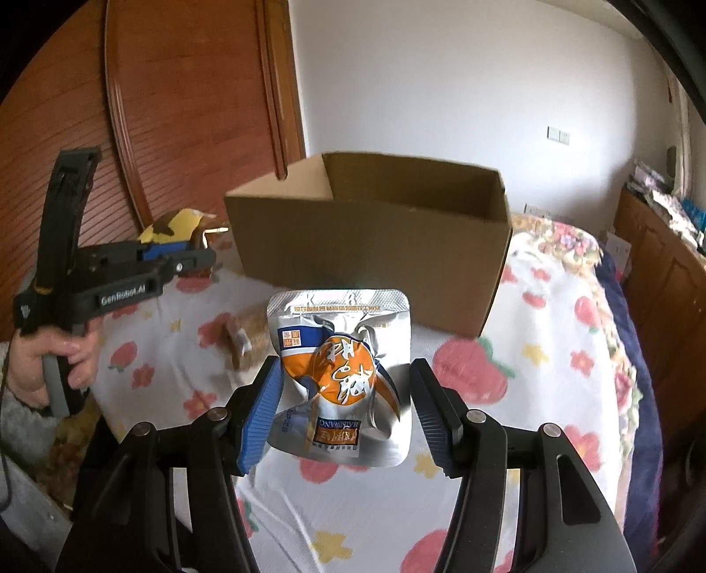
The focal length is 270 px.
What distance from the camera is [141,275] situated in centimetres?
13.6

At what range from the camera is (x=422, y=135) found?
1.653 metres

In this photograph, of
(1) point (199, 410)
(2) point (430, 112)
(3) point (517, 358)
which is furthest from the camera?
(2) point (430, 112)

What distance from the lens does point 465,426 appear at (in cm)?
7.1

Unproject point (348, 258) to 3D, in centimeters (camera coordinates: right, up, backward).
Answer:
(0.3, 3.3, -26.1)

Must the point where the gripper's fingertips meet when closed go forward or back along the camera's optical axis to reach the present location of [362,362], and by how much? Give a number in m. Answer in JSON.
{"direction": "back", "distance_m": 0.020}

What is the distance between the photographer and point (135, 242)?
19.4cm

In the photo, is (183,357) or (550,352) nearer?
(550,352)

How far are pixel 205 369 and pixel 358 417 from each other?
20.4 cm

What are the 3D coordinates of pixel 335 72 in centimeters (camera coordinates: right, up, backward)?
(-7.9, 167.0, -157.1)

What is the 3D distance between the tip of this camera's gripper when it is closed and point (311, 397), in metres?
0.030

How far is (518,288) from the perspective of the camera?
0.307 meters

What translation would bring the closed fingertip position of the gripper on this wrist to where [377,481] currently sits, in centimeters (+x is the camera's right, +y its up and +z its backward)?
(2.1, -9.6, -2.7)

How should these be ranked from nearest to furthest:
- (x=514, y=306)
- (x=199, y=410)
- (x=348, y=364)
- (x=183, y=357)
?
(x=348, y=364), (x=199, y=410), (x=183, y=357), (x=514, y=306)

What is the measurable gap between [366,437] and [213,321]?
25.9cm

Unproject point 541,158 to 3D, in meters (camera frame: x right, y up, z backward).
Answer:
(1.323, 0.907, -1.319)

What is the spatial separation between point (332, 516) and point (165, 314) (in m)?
0.319

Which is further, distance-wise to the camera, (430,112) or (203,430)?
(430,112)

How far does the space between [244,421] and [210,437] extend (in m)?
0.013

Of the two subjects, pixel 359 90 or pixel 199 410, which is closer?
pixel 199 410

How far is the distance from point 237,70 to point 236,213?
95.9 cm

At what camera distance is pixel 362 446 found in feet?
0.330

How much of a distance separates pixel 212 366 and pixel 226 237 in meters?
0.312

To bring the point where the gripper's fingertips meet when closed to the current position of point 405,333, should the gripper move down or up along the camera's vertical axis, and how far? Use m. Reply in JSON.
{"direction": "up", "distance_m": 0.019}

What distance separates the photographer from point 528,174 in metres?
1.435

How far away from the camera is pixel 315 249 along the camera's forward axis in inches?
10.75

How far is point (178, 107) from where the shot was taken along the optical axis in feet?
2.034
